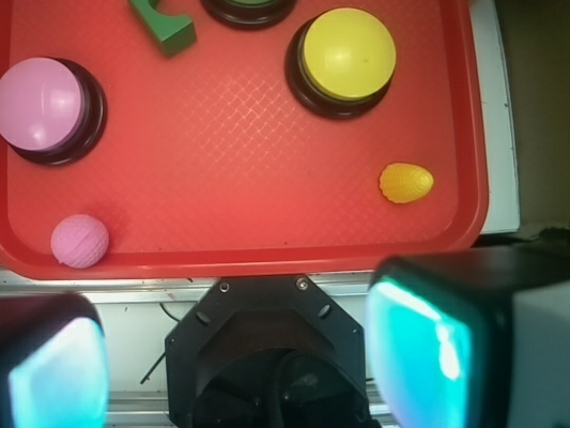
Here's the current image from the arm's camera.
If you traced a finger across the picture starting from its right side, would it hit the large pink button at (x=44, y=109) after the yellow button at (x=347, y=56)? Yes.
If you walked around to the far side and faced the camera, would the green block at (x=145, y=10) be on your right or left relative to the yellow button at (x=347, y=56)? Right.
